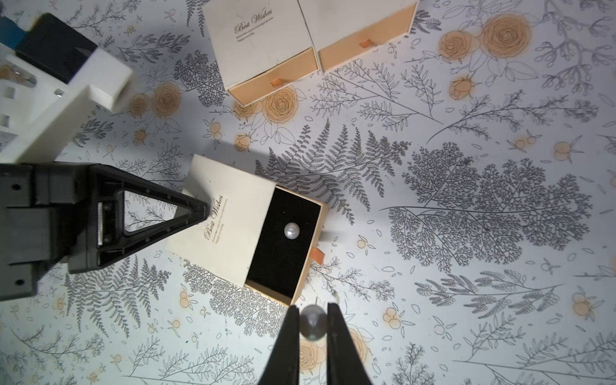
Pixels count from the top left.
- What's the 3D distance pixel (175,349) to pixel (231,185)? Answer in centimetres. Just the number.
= 18.6
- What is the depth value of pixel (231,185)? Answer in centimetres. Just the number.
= 19.9
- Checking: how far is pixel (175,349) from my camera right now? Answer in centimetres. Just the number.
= 23.7
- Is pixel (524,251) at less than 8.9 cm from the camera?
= no
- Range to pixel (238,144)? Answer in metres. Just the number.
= 0.240
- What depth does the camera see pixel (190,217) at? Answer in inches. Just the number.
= 7.4
